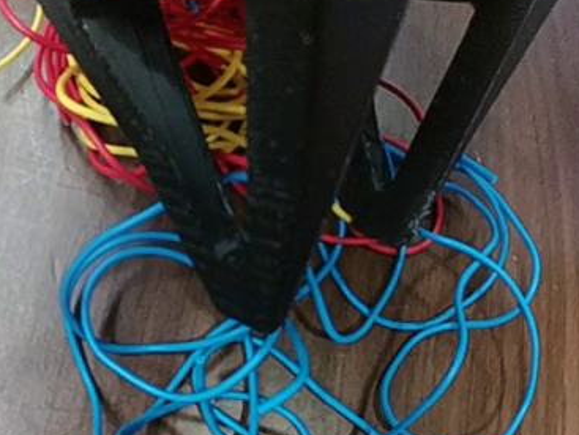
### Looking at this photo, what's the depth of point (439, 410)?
About 134 millimeters

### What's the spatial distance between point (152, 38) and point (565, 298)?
About 143 millimeters

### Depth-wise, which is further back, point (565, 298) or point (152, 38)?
Point (565, 298)

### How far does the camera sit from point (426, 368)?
About 137 millimeters

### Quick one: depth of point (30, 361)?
About 114 millimeters

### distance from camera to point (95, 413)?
About 111 millimeters

